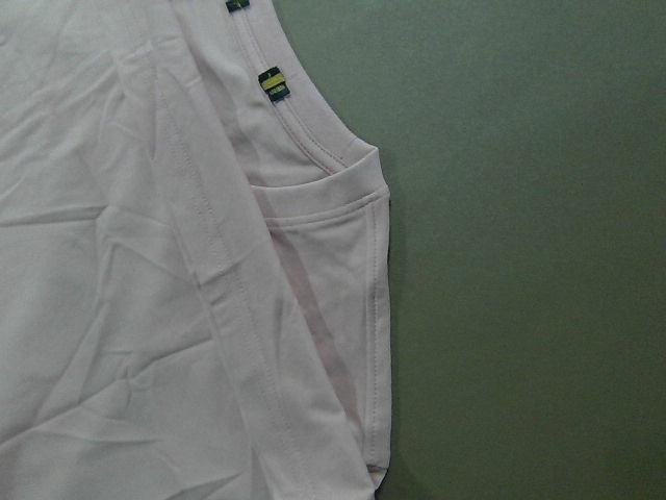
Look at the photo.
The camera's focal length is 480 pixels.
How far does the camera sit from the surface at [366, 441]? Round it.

~24 cm

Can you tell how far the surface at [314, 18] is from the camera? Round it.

~25 cm

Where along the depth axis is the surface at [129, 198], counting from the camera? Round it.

~26 cm

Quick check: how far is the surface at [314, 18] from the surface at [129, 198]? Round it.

~14 cm

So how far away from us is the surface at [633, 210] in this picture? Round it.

~22 cm

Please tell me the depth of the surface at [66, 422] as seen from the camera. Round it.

~26 cm

